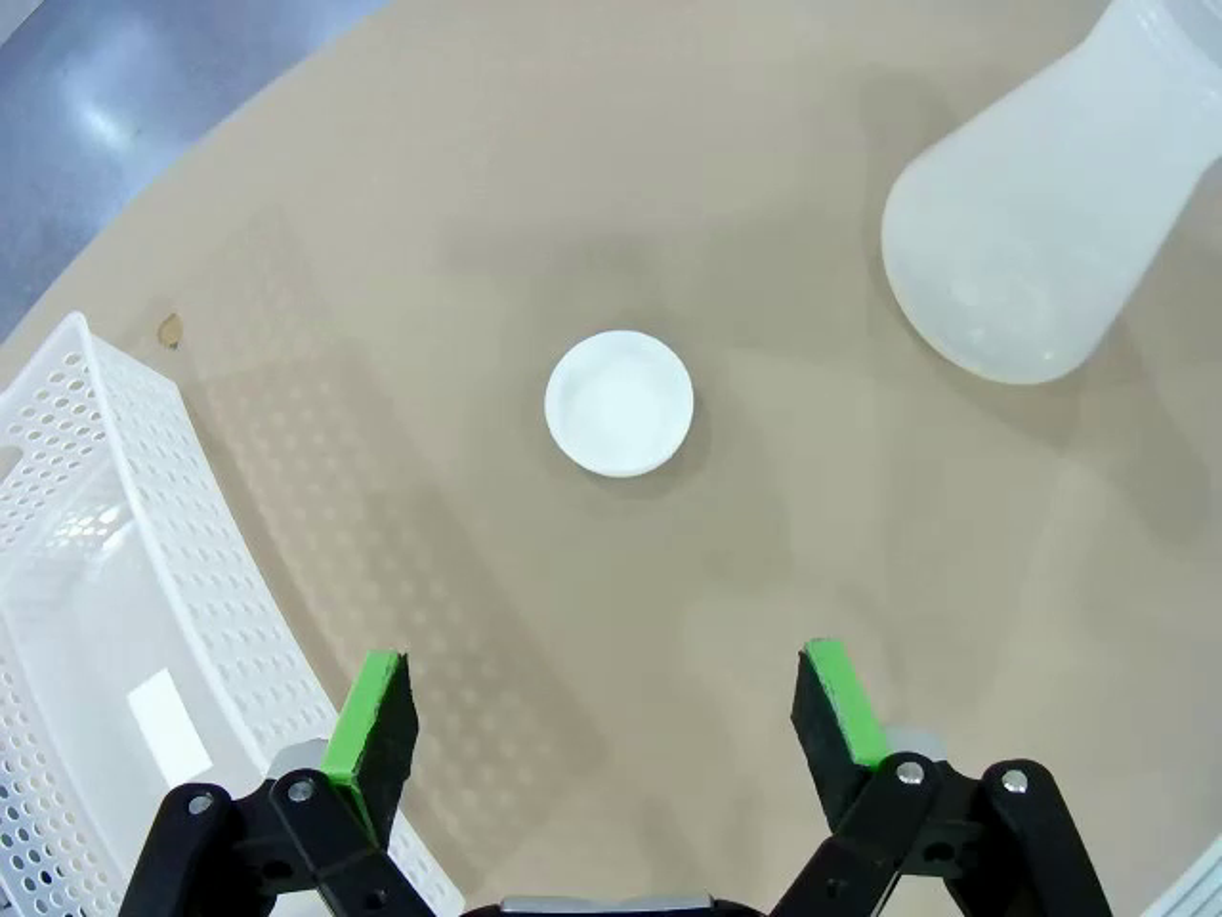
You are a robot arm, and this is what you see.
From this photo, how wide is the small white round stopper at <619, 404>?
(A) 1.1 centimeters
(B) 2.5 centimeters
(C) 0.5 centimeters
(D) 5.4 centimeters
(D)

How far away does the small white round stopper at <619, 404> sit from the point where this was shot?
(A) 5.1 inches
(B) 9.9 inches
(B)

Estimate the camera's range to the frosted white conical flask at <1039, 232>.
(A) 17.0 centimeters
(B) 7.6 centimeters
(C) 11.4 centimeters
(A)

